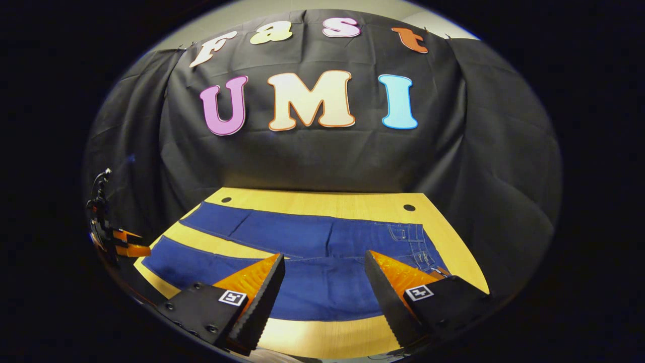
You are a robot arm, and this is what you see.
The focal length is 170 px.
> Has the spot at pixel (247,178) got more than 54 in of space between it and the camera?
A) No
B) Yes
A) No
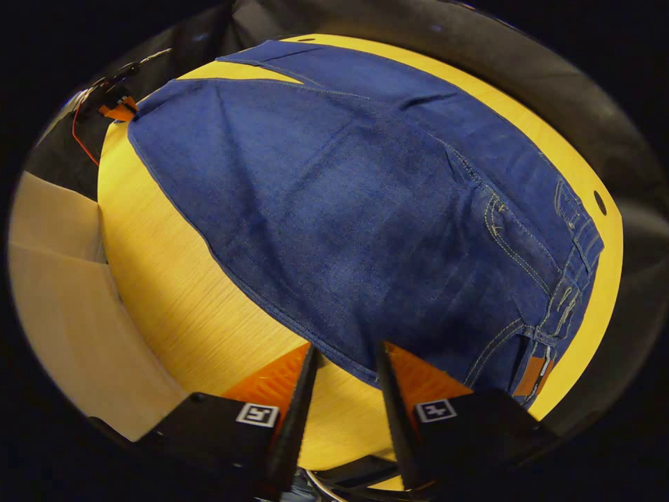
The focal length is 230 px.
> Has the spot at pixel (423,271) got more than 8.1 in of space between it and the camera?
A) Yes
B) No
B) No
